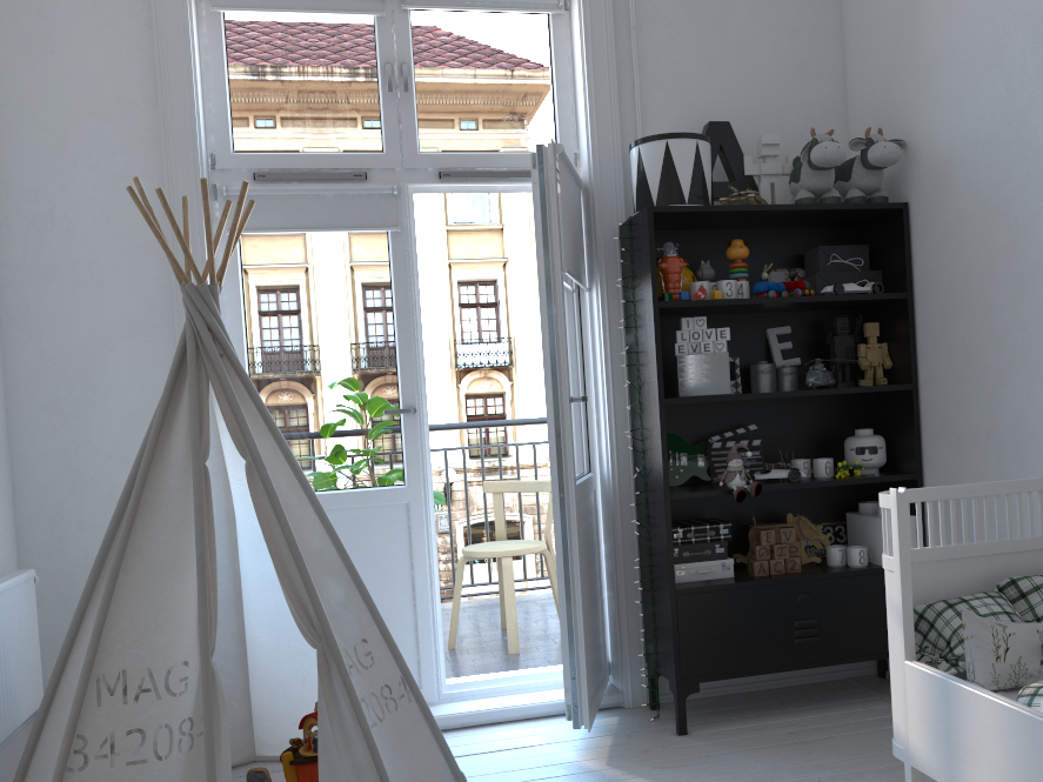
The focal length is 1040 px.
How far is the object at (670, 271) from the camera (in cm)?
338.6
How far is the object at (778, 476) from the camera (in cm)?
349.8
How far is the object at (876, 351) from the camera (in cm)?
360.8
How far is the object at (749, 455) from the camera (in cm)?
362.5
